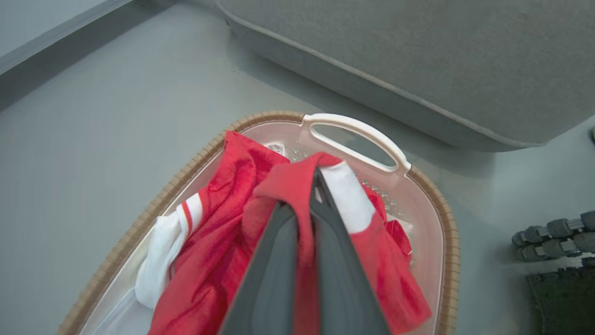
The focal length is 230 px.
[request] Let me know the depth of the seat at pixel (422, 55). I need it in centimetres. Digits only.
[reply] 24.8
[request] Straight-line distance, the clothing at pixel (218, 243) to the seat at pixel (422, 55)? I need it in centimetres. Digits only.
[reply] 27.6
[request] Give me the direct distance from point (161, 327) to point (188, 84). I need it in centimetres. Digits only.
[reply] 38.0
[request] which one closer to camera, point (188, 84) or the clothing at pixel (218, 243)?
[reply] clothing at pixel (218, 243)
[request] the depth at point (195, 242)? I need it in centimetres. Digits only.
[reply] 16.3
